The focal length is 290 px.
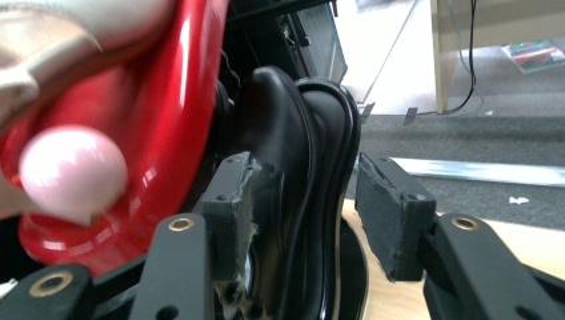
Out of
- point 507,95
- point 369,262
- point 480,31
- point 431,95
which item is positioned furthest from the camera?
point 431,95

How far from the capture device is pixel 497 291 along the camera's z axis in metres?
0.050

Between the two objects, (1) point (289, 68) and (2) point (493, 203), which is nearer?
(2) point (493, 203)

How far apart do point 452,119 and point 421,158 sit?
29.3 cm

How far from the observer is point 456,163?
3.977 feet

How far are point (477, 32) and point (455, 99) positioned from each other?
40.8cm

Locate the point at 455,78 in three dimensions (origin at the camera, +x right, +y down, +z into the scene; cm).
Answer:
(86.2, -41.0, 142.3)

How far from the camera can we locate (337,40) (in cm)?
195.5

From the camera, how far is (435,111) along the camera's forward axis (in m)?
1.495

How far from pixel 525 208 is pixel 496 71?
0.889m

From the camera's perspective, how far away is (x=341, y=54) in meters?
2.047

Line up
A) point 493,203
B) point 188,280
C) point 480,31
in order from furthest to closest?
point 480,31
point 493,203
point 188,280

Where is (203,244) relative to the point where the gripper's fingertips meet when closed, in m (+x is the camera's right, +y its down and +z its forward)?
(-0.026, 0.010, -0.050)

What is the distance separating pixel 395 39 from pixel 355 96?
75.2cm

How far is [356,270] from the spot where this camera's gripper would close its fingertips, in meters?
0.309

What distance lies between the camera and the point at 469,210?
105.8 cm

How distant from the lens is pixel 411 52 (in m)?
2.001

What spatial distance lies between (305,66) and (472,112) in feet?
2.795

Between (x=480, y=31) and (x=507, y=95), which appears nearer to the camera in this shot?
(x=480, y=31)

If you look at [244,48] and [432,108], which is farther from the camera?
[432,108]

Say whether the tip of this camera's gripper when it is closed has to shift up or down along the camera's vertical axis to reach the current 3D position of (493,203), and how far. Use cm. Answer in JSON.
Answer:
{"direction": "down", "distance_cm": 14.7}

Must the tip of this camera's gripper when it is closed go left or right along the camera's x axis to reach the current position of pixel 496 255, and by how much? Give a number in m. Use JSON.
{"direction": "right", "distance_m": 0.035}

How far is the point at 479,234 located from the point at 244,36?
4.577 feet

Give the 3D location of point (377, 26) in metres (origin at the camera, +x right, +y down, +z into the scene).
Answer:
(0.854, -1.189, 2.540)

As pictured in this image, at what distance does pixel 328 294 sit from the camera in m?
0.247

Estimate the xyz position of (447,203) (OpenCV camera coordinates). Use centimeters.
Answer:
(63.8, 16.4, 110.5)

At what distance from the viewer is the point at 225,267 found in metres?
0.077
